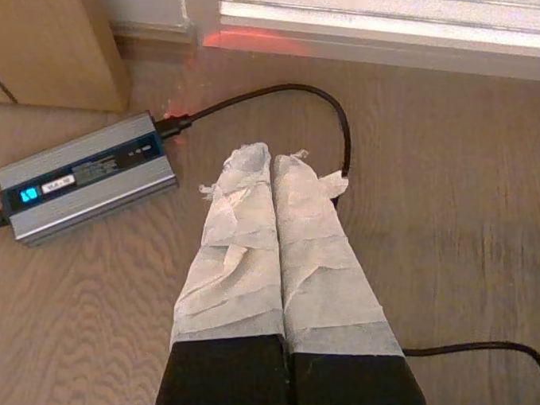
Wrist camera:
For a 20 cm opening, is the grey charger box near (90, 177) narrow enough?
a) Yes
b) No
a
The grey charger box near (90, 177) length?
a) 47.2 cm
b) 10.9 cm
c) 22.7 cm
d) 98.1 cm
c
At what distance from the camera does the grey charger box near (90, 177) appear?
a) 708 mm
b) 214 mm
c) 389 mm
a
